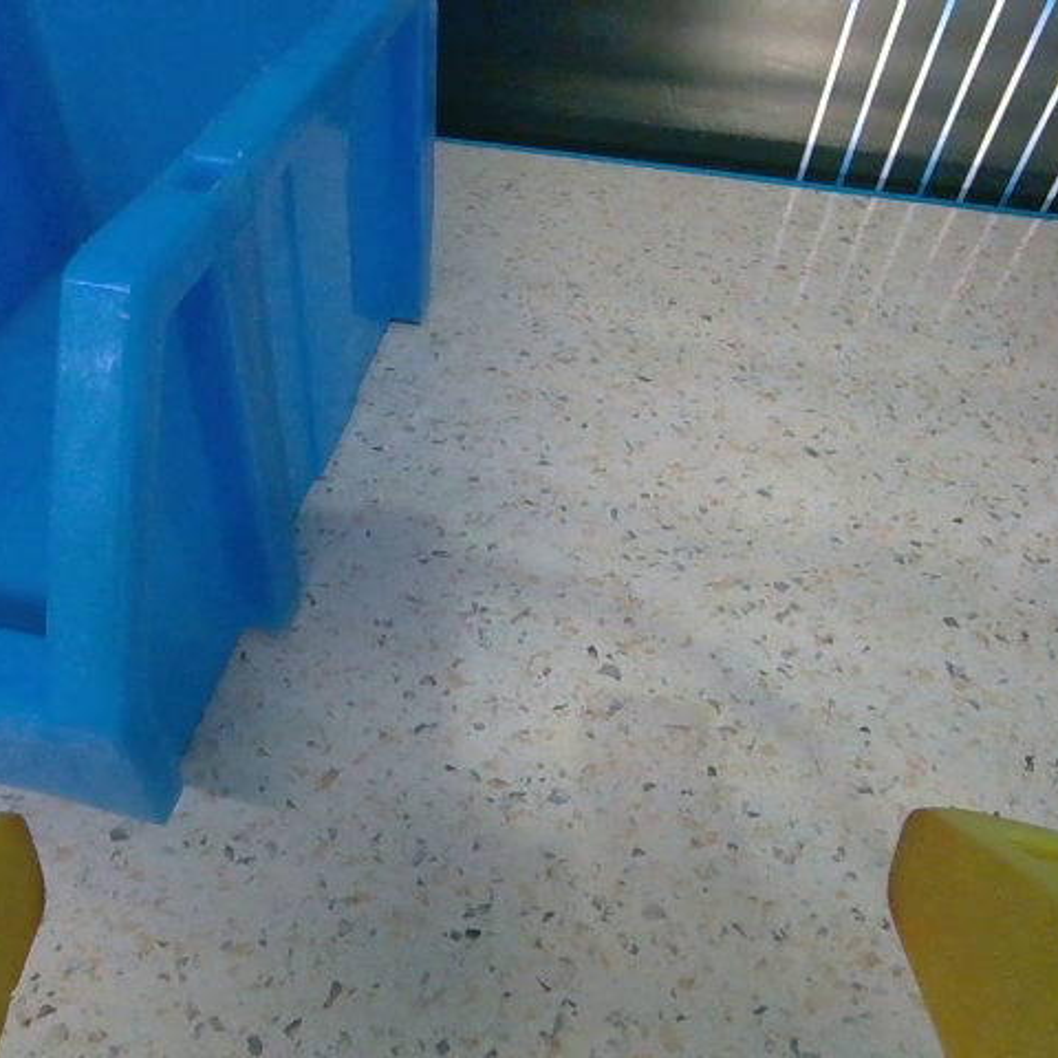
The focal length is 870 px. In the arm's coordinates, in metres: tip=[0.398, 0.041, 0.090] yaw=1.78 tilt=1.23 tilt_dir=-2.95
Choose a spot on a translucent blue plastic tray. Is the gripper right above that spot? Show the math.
Translucent blue plastic tray: at (82, 258)
Where the gripper would land: (444, 1055)
Error right in the picture ≈ -0.052 m
Error up in the picture ≈ 0.066 m
Picture right, in the arm's axes = (cos(yaw), sin(yaw)) = (cos(1.78), sin(1.78)) = (-0.208, 0.978)
Picture up, in the arm's axes = (-sin(yaw), cos(yaw)) = (-0.978, -0.208)
Move = error right × picture right + error up × picture up = -0.052 × (-0.208, 0.978) + 0.066 × (-0.978, -0.208) = (-0.054, -0.065) m
Goal = tip + move = (0.398, 0.041) + (-0.054, -0.065) = (0.344, -0.024) m
Length of the move = √((-0.054)² + (-0.065)²) = 0.085 m
Lined up (within 0.02 m)? 0.085 ≥ 0.02, so no
